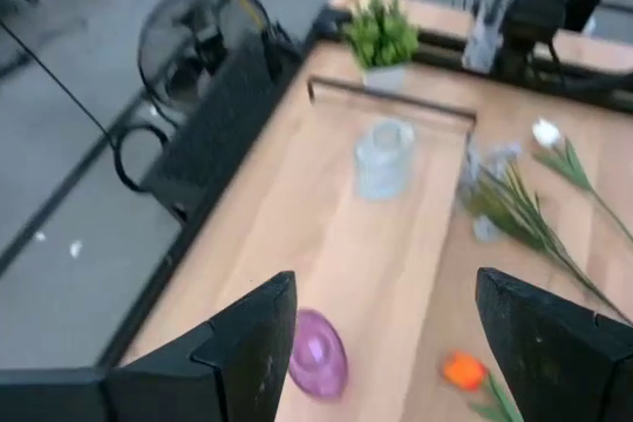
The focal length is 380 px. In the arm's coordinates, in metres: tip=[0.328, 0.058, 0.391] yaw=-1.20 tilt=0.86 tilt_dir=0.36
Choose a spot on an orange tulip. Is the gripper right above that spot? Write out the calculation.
Orange tulip: at (464, 371)
Where the gripper would land: (358, 379)
Offset right in the picture: about 0.128 m
Offset up in the picture: about 0.019 m
Picture right, in the arm's axes = (cos(yaw), sin(yaw)) = (cos(-1.20), sin(-1.20)) = (0.362, -0.932)
Picture up, in the arm's axes = (-sin(yaw), cos(yaw)) = (0.932, 0.362)
Move = offset right * picture right + offset up * picture up = 0.128 * (0.362, -0.932) + 0.019 * (0.932, 0.362) = (0.064, -0.112) m
Target = tip + move = (0.328, 0.058) + (0.064, -0.112) = (0.392, -0.054) m
Length of the move = sqrt(0.064^2 + (-0.112)^2) = 0.129 m
Lined up (within 0.02 m)? 0.129 >= 0.02, so no
